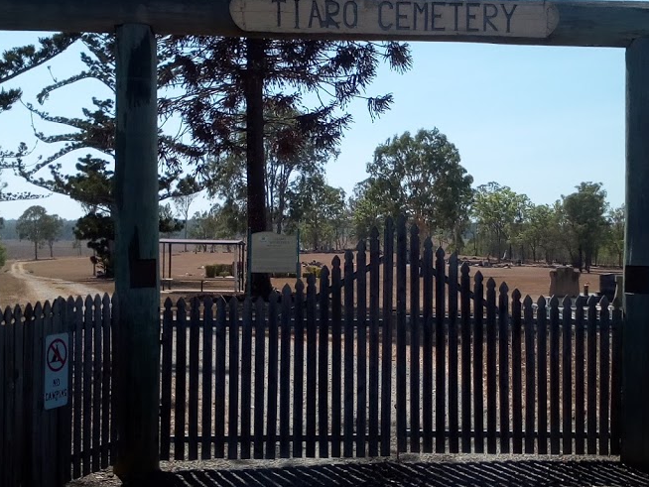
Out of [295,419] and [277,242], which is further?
[277,242]

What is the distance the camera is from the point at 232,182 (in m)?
50.9

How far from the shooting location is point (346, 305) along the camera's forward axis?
764 centimetres

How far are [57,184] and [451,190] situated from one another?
32.0 m

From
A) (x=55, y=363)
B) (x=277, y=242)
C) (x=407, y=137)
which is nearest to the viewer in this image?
(x=55, y=363)

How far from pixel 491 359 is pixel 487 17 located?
317cm

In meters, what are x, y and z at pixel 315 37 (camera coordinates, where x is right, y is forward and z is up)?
(-0.08, 7.51, 1.89)

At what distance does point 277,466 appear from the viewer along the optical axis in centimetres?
763

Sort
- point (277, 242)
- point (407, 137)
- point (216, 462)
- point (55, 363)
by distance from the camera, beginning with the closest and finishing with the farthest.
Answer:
point (55, 363) < point (216, 462) < point (277, 242) < point (407, 137)

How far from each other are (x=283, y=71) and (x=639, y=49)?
941 cm

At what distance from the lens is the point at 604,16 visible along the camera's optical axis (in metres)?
7.30

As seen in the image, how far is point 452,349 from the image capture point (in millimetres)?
7719

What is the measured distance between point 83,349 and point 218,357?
1173mm

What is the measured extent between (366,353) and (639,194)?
2978 millimetres

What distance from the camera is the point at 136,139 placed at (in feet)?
24.8

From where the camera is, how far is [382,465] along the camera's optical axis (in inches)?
295

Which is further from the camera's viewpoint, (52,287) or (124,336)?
(52,287)

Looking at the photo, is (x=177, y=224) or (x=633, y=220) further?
(x=177, y=224)

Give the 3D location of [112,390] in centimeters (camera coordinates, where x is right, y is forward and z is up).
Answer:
(-187, 743, -130)

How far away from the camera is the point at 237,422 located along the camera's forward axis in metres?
7.73

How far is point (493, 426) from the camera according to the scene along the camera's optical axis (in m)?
7.55

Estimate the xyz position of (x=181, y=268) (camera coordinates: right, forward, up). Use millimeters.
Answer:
(-11602, 67762, -2006)

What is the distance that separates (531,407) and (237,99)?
11.3 metres
